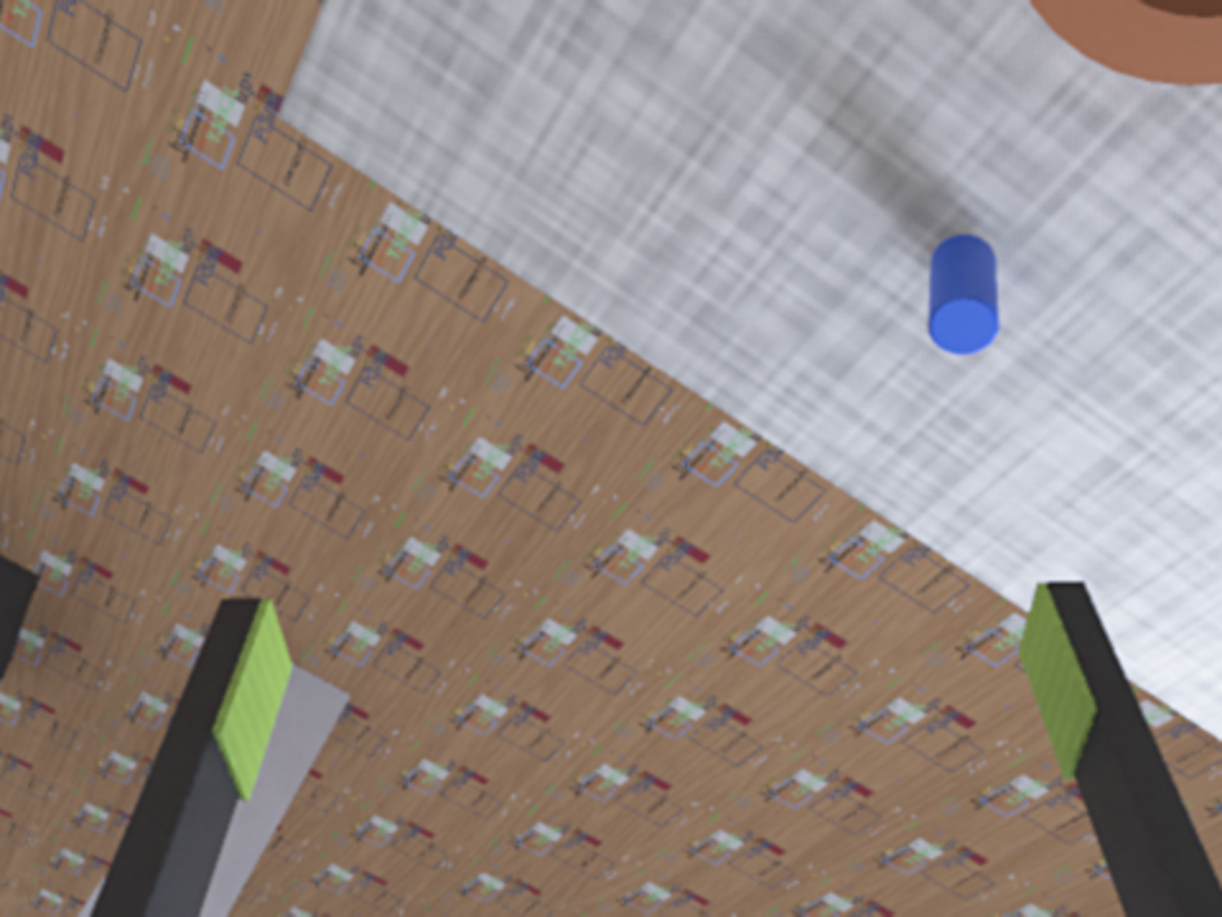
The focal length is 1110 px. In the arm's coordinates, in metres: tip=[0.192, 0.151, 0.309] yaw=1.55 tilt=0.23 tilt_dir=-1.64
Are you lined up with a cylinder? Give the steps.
Cylinder: pixel (963, 296)
Going straight down, the gripper lands at: (829, 50)
Offset right in the image: about 0.049 m
Offset up in the image: about -0.059 m
Image right, in the arm's axes = (cos(yaw), sin(yaw)) = (cos(1.55), sin(1.55)) = (0.021, 1.000)
Image up, in the arm's axes = (-sin(yaw), cos(yaw)) = (-1.000, 0.021)
Move = offset right * image right + offset up * image up = 0.049 * (0.021, 1.000) + (-0.059) * (-1.000, 0.021) = (0.060, 0.048) m
New position = tip + move = (0.192, 0.151) + (0.060, 0.048) = (0.252, 0.199) m
Distance to move = sqrt(0.060^2 + 0.048^2) = 0.077 m
Lined up (within 0.02 m)? 0.077 >= 0.02, so no
